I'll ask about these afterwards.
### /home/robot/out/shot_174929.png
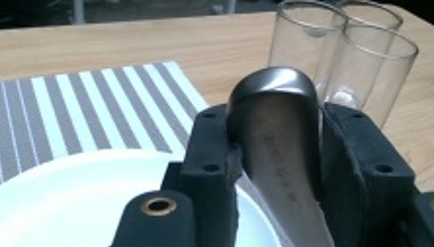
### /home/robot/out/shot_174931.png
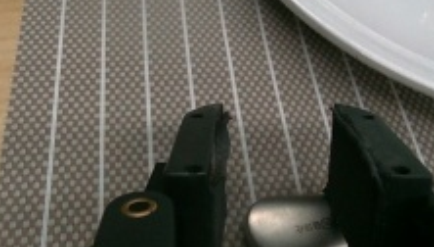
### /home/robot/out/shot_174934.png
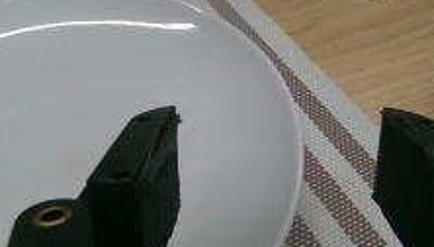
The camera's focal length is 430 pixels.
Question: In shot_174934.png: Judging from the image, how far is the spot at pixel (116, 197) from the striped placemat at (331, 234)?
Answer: 4.5 in

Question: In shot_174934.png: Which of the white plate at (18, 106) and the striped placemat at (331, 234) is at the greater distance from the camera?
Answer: the white plate

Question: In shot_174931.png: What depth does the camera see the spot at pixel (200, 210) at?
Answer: 2.9 in

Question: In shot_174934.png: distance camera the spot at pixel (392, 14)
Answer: 10.1 in

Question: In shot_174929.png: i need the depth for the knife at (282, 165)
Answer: 3.8 in

